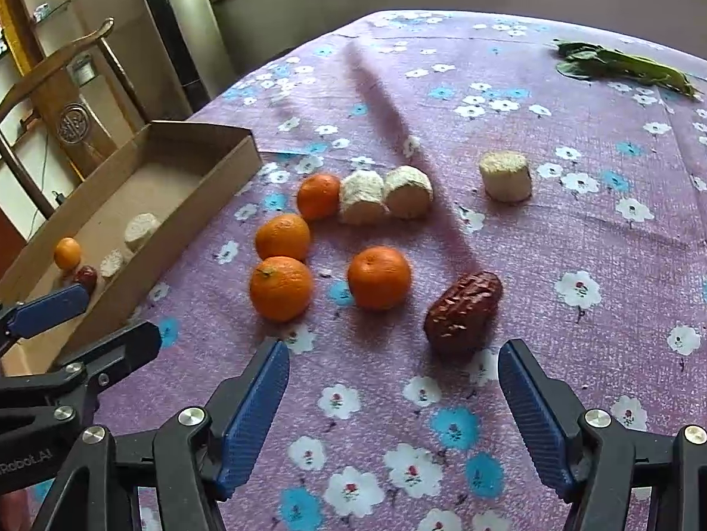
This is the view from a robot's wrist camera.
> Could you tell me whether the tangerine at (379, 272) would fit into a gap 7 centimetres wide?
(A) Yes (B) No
(A)
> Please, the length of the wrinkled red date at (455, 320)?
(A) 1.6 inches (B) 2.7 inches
(A)
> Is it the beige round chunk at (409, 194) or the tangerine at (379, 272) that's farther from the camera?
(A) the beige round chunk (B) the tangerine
(A)
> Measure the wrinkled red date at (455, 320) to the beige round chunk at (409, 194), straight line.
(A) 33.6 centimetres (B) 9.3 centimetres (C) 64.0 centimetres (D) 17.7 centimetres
(B)
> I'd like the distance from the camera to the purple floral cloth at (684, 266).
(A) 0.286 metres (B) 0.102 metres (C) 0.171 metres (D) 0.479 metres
(C)
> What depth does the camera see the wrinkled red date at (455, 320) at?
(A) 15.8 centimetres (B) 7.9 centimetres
(A)
